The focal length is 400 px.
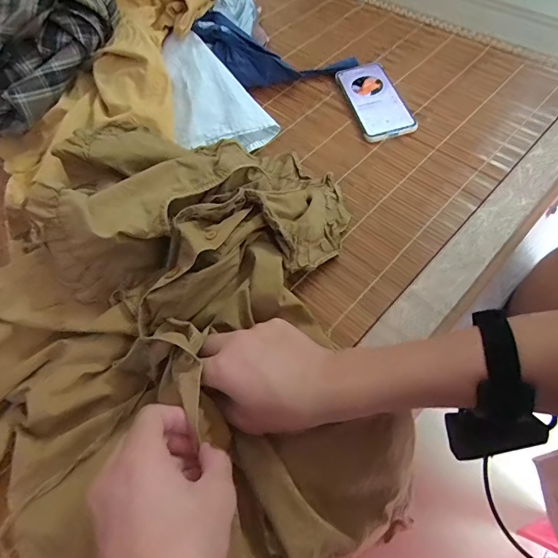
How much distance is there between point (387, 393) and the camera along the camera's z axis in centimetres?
30.3

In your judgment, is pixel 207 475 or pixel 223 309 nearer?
pixel 207 475

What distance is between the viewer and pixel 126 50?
0.543 metres

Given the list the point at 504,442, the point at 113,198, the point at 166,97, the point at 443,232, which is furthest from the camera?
the point at 166,97

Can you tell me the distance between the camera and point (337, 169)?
51.4 centimetres

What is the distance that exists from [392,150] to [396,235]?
0.458 ft

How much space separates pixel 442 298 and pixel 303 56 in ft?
1.584

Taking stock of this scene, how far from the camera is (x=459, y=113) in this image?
1.786 feet

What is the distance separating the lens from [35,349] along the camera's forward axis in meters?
0.410

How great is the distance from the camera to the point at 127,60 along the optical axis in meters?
0.533

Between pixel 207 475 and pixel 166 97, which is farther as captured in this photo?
pixel 166 97

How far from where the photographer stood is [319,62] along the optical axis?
639mm

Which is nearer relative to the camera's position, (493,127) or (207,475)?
(207,475)

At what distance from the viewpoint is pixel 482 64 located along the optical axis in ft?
1.907

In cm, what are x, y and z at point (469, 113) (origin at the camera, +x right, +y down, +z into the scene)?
(27.4, -23.9, 54.8)

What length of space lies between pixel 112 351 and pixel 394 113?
1.514 feet

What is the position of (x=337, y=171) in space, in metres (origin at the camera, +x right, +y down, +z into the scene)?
(0.078, -0.143, 0.514)

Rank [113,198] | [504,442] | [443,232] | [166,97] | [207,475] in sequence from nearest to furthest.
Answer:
1. [207,475]
2. [504,442]
3. [113,198]
4. [443,232]
5. [166,97]

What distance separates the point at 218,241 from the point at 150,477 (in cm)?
20.9

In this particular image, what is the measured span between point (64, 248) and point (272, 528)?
300 millimetres

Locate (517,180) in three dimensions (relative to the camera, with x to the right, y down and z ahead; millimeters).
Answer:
(291, -120, 468)

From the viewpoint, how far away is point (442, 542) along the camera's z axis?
0.722 m

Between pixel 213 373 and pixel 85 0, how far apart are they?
0.519m
